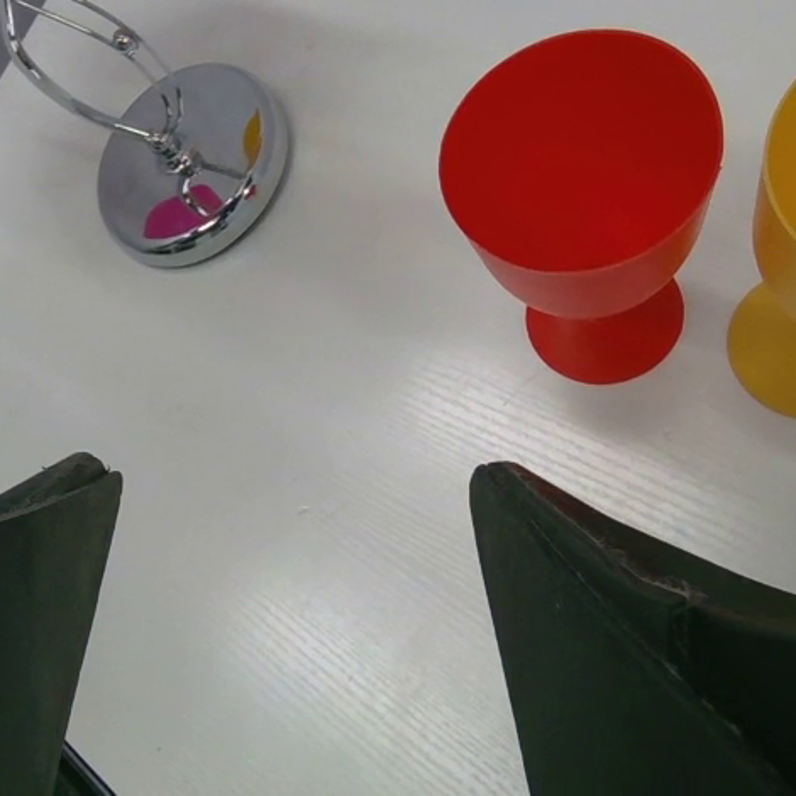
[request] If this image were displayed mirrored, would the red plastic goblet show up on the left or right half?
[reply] left
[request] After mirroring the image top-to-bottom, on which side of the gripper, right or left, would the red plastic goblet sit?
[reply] right
